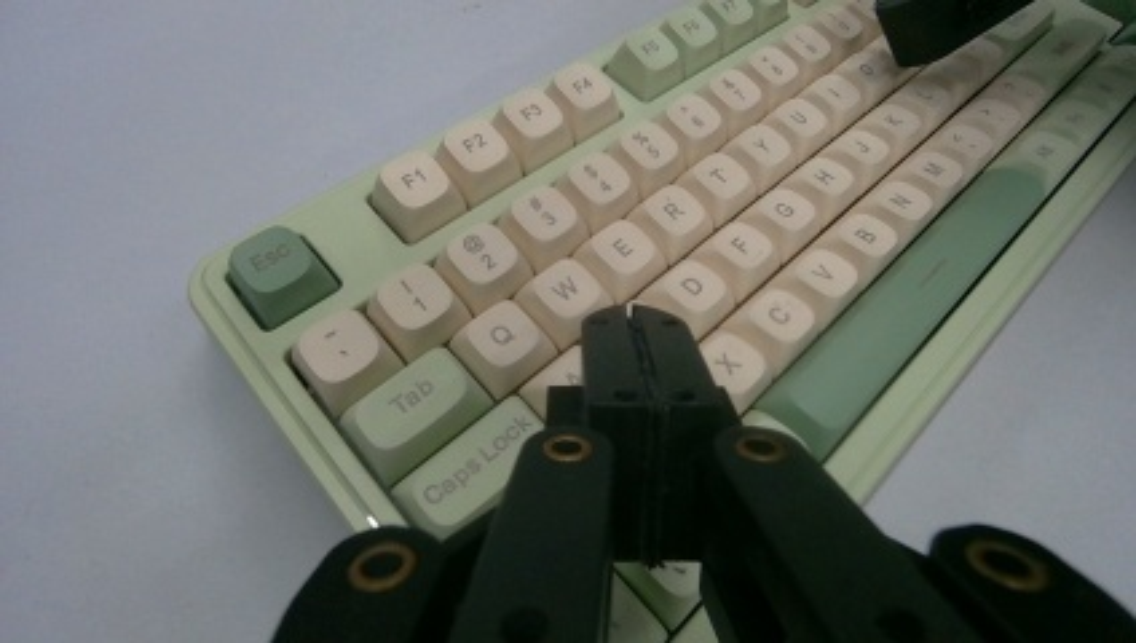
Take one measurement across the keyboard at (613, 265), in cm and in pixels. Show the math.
Real span ~ 23.9 cm
Edges: (194, 303), (1077, 223)
Span in pixels = sqrt((1077 - 194)**2 + (303 - 223)**2) = 887 px
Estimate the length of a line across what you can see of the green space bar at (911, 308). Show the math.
Real span ~ 1.7 cm
Edges: (879, 279), (933, 327)
Span in pixels = sqrt((933 - 879)**2 + (327 - 279)**2) = 72 px
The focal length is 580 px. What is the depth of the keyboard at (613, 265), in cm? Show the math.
Depth = focal length * real span / span in pixels = 580 * 23.9 / 887 = 15.6 cm
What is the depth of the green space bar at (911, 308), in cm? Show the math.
Depth = focal length * real span / span in pixels = 580 * 1.7 / 72 = 13.7 cm
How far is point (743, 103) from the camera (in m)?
0.171
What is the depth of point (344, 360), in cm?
12.0
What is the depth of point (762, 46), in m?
0.194
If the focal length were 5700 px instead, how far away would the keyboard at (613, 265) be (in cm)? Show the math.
Depth = focal length * real span / span in pixels = 5700 * 23.9 / 887 = 153.6 cm
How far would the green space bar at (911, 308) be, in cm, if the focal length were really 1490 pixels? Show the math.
Depth = focal length * real span / span in pixels = 1490 * 1.7 / 72 = 35.2 cm
